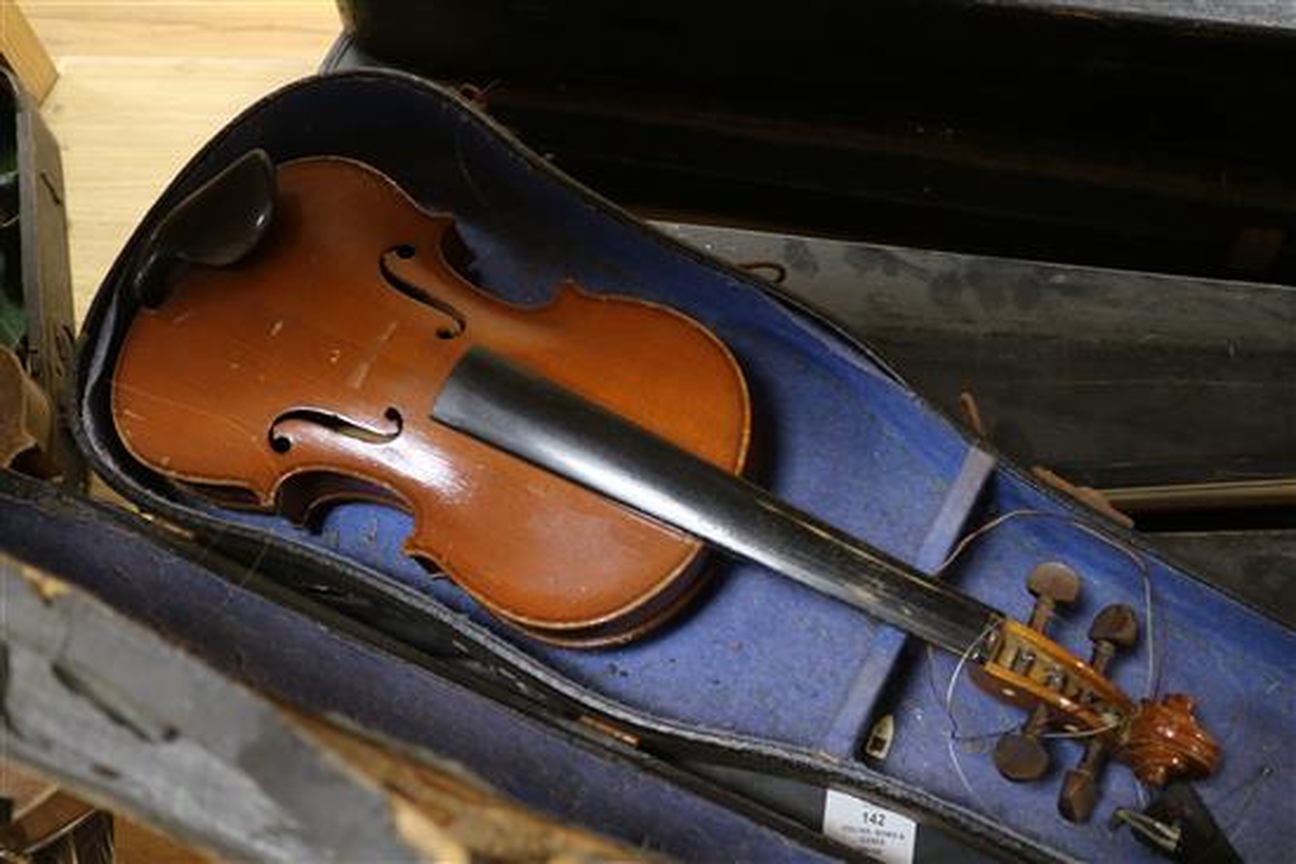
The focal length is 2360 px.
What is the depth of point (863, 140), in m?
1.355
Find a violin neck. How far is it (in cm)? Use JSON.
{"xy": [701, 497], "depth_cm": 111.8}
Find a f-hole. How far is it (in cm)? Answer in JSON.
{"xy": [335, 427], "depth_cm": 118.4}
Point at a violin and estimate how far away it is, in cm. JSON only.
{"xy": [536, 446], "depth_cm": 114.7}
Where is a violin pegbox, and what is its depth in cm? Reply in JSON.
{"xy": [1085, 702], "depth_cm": 108.6}
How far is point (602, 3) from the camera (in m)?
1.311
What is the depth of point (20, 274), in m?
1.343
